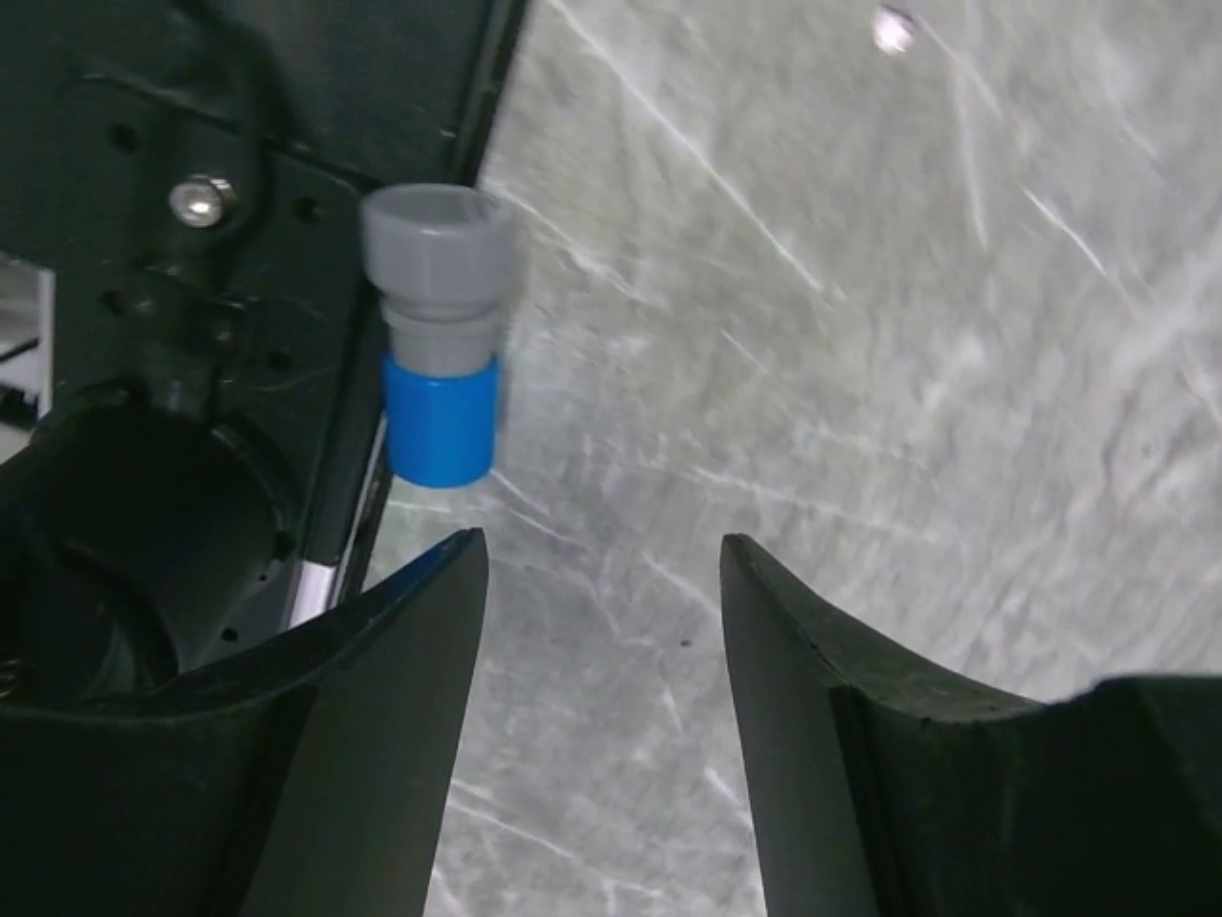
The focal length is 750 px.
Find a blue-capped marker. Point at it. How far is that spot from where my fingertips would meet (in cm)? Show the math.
Where the fingertips would meet: at (598, 547), depth ≈ 14.9 cm
Blue-capped marker: at (440, 239), depth ≈ 14.9 cm
Ahead = object depth - fingertip depth = 14.9 - 14.9 = 0.0 cm
Right of the fingertips ≈ -3.1 cm
Down from the fingertips ≈ -6.1 cm
Distance = sqrt(ahead^2 + right^2 + down^2) = sqrt(0.0^2 + (-3.1)^2 + (-6.1)^2) = 6.8 cm
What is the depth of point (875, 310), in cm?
18.9
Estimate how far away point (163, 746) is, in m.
0.049
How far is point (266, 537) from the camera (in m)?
0.202
